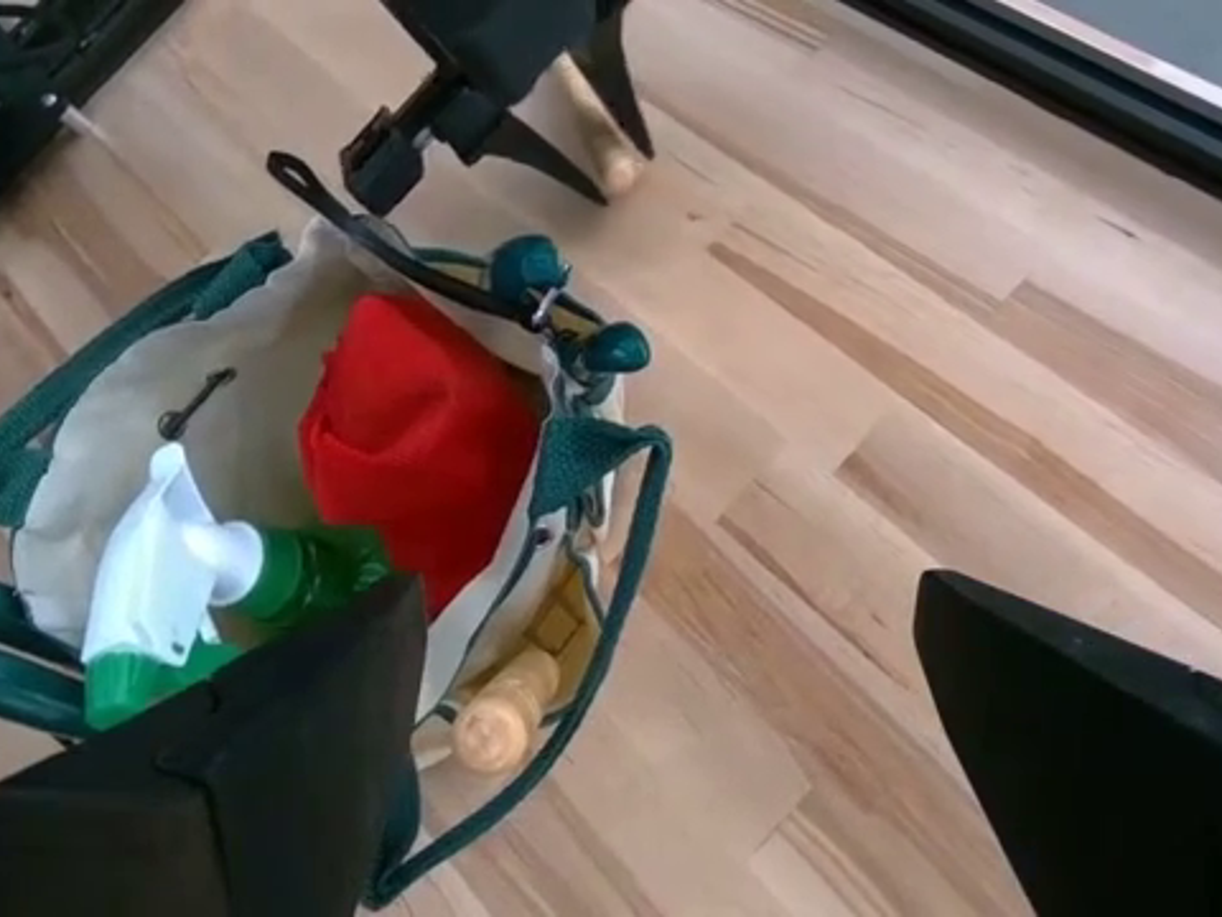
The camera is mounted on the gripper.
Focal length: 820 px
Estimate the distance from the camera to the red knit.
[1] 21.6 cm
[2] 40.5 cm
1

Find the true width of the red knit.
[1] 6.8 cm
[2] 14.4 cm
1

